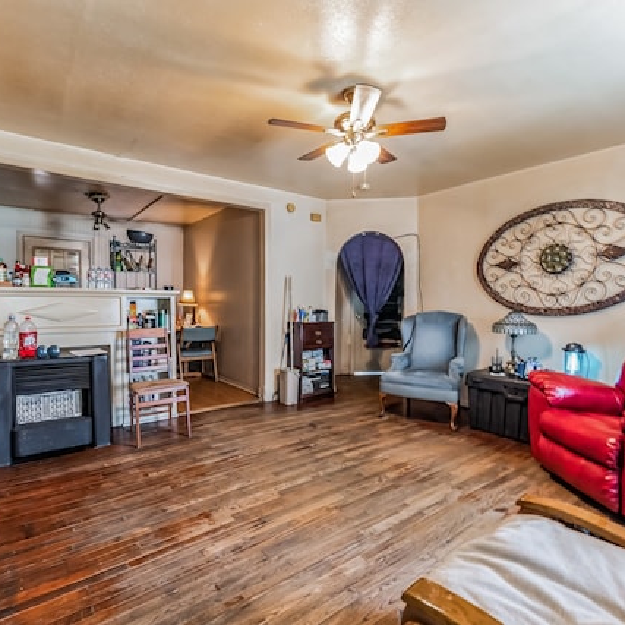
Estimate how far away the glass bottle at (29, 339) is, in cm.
300.6
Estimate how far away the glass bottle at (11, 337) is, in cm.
297.9
